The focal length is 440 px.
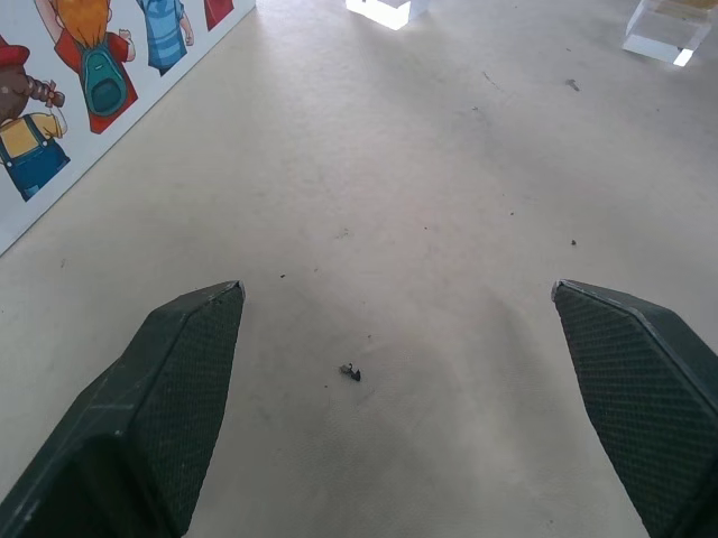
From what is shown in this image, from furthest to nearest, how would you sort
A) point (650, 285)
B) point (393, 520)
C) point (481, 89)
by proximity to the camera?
point (481, 89) > point (650, 285) > point (393, 520)

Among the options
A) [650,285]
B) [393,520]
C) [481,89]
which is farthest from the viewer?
[481,89]

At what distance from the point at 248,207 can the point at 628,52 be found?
20.1 cm

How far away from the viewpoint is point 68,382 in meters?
0.100

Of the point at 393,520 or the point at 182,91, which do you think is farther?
the point at 182,91

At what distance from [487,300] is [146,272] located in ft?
0.308

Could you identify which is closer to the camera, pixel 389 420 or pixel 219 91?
pixel 389 420

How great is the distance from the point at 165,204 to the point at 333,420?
3.28 inches

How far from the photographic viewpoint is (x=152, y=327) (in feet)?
0.235

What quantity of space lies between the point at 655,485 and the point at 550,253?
0.079 metres

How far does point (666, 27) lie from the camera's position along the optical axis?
20.8 centimetres

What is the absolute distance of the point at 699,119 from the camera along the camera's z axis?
183mm

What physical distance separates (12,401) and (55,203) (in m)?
0.061

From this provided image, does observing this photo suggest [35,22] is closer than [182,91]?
Yes

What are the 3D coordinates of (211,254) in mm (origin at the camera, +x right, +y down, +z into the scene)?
(-41, -4, 124)

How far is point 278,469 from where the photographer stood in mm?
94

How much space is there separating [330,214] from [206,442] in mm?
79

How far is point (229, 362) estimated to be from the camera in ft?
0.316

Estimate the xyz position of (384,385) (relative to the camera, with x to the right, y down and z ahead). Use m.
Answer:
(0.006, 0.028, 0.107)

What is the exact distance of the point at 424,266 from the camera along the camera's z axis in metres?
0.129

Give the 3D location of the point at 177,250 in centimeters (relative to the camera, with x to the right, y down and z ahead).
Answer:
(-5.1, -0.6, 12.4)

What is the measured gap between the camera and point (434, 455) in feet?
0.324

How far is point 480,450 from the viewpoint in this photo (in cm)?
10.0
